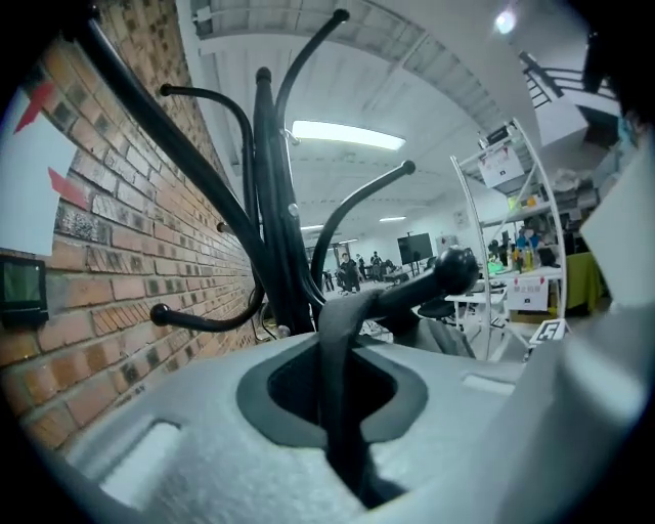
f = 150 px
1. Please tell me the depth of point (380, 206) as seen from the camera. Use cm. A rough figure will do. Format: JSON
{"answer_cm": 404}
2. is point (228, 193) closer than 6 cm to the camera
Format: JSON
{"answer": false}
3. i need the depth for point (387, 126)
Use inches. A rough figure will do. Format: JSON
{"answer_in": 60}
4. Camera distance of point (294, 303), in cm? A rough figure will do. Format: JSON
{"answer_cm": 13}
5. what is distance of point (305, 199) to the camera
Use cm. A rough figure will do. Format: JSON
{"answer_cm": 331}
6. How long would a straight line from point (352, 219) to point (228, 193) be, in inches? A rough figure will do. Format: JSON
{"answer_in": 166}
